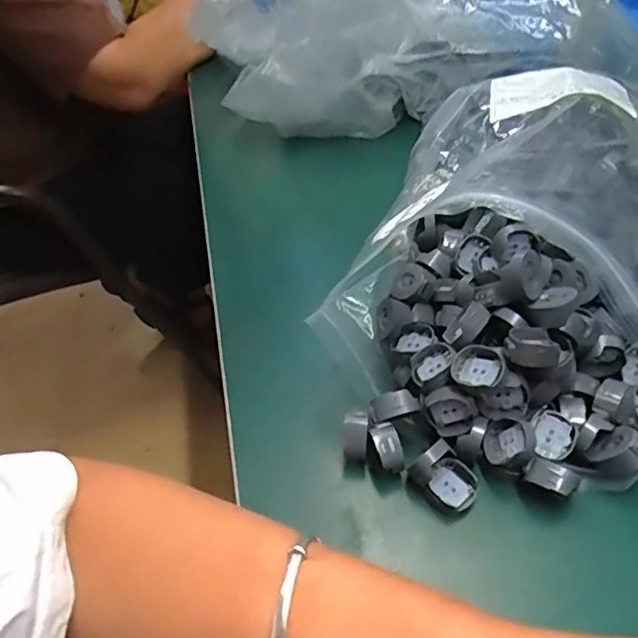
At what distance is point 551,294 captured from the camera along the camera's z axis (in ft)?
1.082

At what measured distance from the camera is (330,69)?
1.954 ft

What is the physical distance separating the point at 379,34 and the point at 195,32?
0.213 meters

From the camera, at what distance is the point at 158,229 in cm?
115.2

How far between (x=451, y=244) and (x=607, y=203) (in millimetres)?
104

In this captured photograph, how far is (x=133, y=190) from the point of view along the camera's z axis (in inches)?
40.52

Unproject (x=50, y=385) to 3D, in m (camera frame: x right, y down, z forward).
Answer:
(-0.697, 0.173, 1.534)

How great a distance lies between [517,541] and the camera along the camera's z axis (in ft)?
1.011

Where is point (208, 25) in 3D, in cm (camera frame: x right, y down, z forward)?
(-12.0, -32.0, 63.6)

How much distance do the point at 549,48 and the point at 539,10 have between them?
42 mm

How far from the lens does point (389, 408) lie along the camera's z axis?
12.88 inches

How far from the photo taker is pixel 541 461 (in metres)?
0.306

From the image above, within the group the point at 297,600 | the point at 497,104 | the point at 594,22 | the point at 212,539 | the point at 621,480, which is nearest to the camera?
the point at 297,600

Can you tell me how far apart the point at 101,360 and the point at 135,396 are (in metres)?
0.125

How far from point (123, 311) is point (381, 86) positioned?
100.8 centimetres

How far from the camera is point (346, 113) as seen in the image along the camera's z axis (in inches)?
23.69

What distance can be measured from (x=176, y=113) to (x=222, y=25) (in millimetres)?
261

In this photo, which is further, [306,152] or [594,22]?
[306,152]

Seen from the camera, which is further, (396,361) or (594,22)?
(594,22)

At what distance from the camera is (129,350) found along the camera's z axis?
4.855 ft

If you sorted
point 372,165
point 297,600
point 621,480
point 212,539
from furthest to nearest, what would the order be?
point 372,165, point 621,480, point 212,539, point 297,600

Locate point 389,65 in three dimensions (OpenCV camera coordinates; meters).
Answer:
(0.064, -0.229, 0.520)

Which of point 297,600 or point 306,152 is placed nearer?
point 297,600
